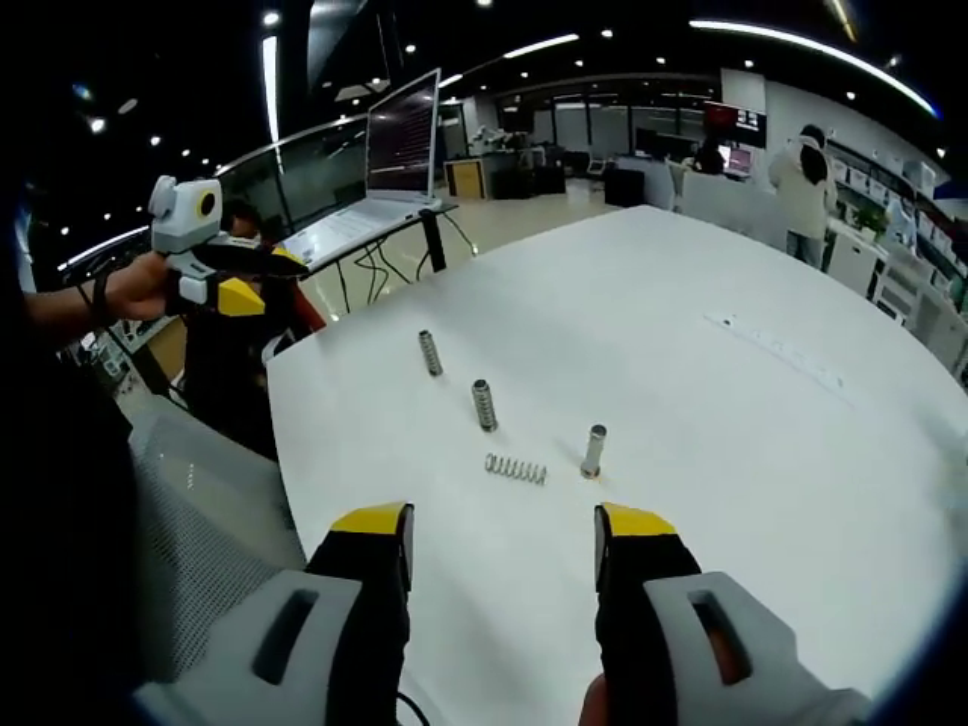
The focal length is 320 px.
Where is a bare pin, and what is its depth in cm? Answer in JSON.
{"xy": [593, 448], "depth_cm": 22.7}
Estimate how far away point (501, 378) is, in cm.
35.8
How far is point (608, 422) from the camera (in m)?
0.29
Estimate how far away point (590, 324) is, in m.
0.42
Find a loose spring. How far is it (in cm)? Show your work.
Pixel: (515, 471)
Edge pixels: (484, 461), (547, 477)
Size in pixels = √((547 − 484)² + (477 − 461)²) = 65 px
Real size ≈ 5.7 cm
Distance from the camera = focal length × real size ÷ size in pixels = 320 × 5.7 ÷ 65 = 28.1 cm
